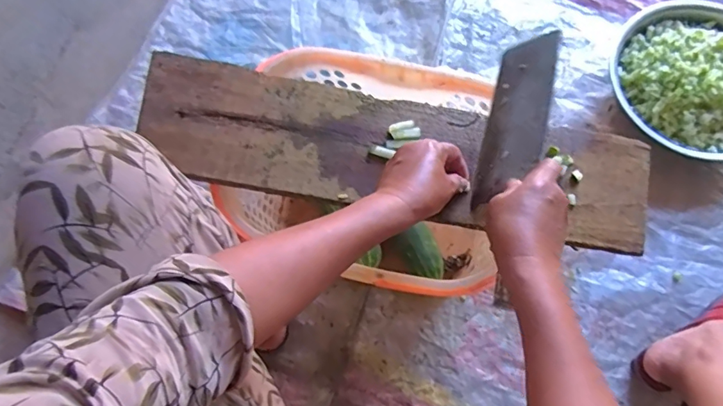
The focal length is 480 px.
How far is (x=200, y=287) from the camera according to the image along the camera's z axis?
0.323 m

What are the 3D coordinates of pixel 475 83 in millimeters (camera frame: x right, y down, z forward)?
(156, -163, 653)

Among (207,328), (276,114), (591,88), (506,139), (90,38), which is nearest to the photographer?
(207,328)

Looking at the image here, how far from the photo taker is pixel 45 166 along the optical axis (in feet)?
1.088

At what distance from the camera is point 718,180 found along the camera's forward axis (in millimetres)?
805

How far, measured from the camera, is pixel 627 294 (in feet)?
2.478

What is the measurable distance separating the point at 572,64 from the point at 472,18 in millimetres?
206

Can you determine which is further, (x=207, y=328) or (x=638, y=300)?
(x=638, y=300)

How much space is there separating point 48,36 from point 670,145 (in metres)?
1.151

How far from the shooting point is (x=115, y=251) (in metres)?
0.336

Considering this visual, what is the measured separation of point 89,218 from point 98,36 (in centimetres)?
84.7

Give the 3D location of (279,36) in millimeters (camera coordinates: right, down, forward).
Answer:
(-166, -338, 977)

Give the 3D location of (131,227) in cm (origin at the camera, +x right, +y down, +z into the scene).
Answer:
(-16.4, 1.8, 34.3)

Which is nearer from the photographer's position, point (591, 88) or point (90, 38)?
point (591, 88)

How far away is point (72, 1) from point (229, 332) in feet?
2.955

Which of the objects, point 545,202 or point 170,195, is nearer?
point 170,195

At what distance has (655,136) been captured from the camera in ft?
2.639

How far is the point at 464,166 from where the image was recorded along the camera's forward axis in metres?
0.541

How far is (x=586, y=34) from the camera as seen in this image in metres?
0.912

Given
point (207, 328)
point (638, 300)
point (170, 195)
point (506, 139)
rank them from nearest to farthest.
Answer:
point (207, 328) < point (170, 195) < point (506, 139) < point (638, 300)

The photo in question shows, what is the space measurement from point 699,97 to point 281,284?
747 millimetres

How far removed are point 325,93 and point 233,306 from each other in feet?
1.170

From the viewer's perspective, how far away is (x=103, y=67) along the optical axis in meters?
1.025
